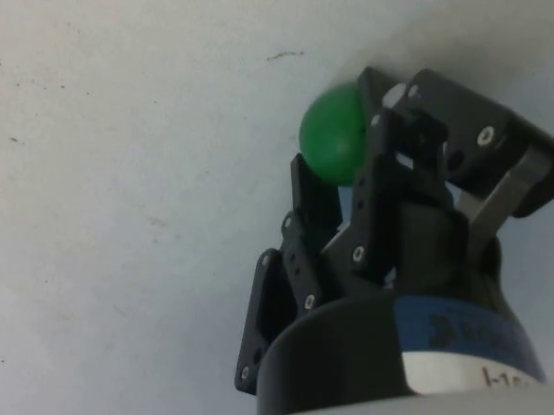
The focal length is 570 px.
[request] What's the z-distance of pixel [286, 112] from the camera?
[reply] ~0.272 m
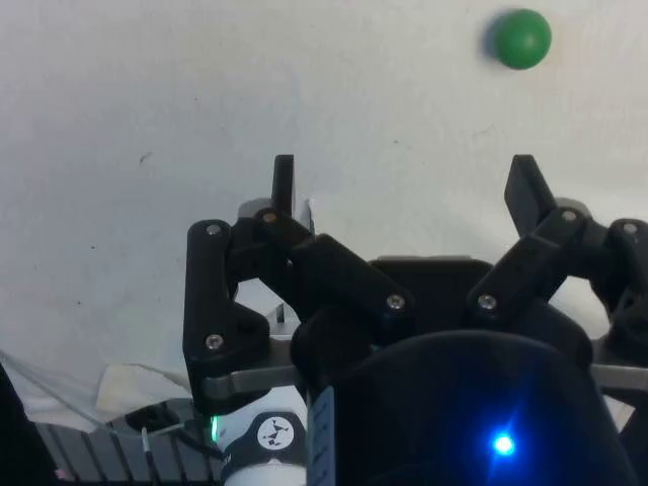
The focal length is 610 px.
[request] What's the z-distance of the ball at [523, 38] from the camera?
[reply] ~0.452 m
